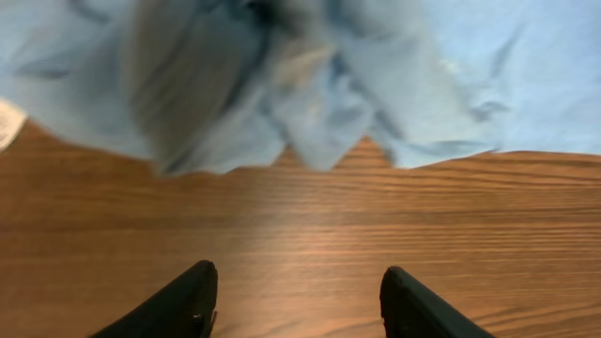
please estimate depth for the point at (492, 147) approximately 0.172 meters
How far away from the viewer does the point at (293, 313) sit? approximately 0.217 meters
Is it the point at (513, 313) or the point at (467, 37) that's farther from the camera? the point at (513, 313)
Is the point at (267, 279) farther from the camera than the point at (470, 95), or is it the other way around? the point at (267, 279)
